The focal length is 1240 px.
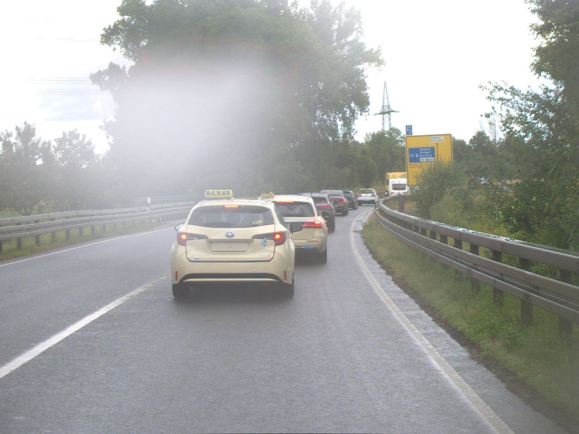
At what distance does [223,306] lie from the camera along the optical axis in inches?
675

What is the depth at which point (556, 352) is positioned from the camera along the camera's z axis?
11.5 meters

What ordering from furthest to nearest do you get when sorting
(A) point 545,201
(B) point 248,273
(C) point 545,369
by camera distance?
(A) point 545,201
(B) point 248,273
(C) point 545,369

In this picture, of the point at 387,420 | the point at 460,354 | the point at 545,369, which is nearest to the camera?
the point at 387,420

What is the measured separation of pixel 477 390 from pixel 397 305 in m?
7.39

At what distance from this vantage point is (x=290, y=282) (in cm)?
1712

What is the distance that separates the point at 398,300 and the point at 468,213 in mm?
29419

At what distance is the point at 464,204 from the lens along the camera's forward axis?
47.0 metres

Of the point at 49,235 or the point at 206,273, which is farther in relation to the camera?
the point at 49,235

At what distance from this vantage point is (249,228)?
55.6 ft

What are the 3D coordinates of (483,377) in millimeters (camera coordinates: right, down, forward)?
(1635, 1341, 10469)

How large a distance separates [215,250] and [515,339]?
6471 millimetres

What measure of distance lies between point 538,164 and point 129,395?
16283 mm

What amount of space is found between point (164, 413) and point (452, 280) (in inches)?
440

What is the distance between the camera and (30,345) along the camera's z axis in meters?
12.6

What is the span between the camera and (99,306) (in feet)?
55.6

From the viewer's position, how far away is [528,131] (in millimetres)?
24995

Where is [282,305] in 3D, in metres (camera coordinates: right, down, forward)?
(-0.10, 1.21, 17.14)

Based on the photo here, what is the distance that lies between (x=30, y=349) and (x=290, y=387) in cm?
346

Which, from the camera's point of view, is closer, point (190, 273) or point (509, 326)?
point (509, 326)

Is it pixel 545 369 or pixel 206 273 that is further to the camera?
pixel 206 273

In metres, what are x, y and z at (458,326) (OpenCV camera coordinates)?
(1.91, 1.22, 14.02)

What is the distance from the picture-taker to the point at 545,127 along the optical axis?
2425 centimetres
